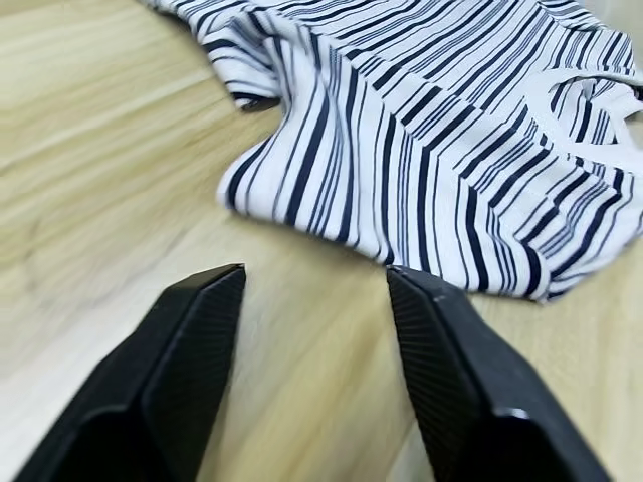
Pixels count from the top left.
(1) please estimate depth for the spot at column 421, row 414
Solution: Depth: 79 millimetres.
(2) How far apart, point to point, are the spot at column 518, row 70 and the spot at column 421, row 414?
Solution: Straight line: 232 millimetres.
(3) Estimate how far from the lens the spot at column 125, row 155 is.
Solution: About 111 millimetres.
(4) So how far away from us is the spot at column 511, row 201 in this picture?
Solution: Somewhere near 139 millimetres.
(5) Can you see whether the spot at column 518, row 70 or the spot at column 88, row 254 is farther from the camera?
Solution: Farther: the spot at column 518, row 70
